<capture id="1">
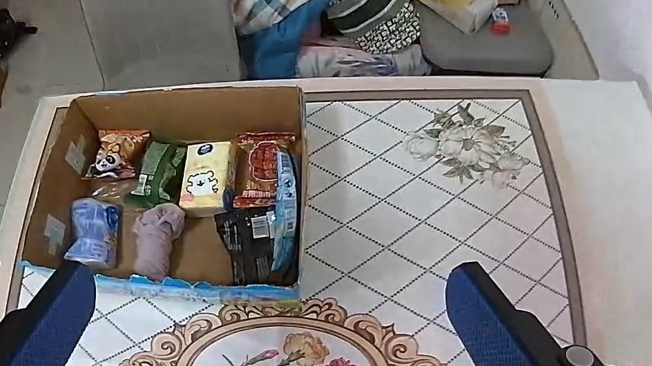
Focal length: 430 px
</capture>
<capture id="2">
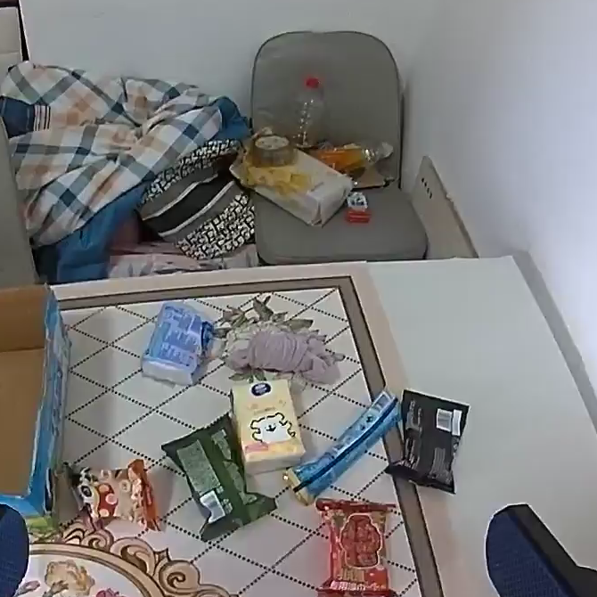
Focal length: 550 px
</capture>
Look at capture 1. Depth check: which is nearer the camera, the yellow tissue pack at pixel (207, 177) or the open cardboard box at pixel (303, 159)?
open cardboard box
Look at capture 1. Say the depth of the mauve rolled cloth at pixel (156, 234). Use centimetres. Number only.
49.2
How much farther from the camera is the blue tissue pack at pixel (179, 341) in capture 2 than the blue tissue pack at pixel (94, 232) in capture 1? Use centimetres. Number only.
12.6
